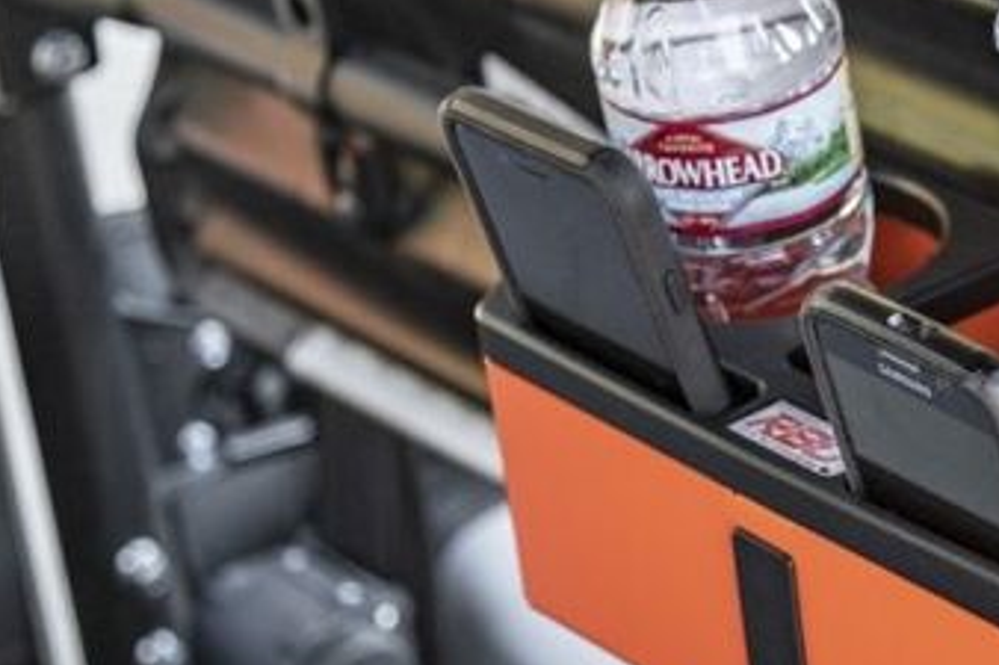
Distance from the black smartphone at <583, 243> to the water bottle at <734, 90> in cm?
6.3

